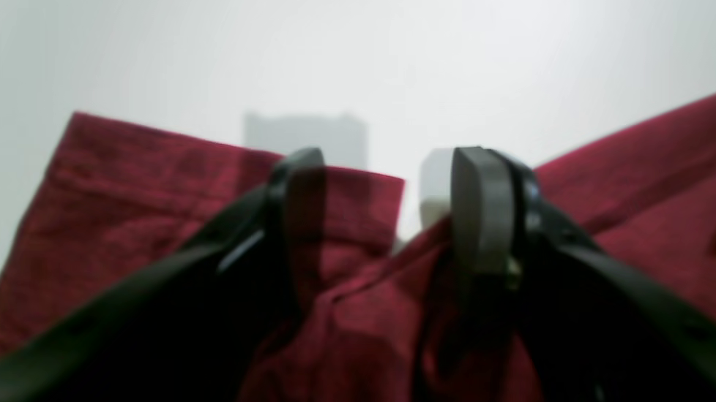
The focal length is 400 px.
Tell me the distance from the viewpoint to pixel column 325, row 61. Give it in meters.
0.139m.

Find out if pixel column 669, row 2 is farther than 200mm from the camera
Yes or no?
No.

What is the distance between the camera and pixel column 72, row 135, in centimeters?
13.8cm.

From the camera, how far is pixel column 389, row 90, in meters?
0.136m.

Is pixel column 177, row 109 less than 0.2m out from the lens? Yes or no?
Yes.

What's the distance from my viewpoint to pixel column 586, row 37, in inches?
5.4in.

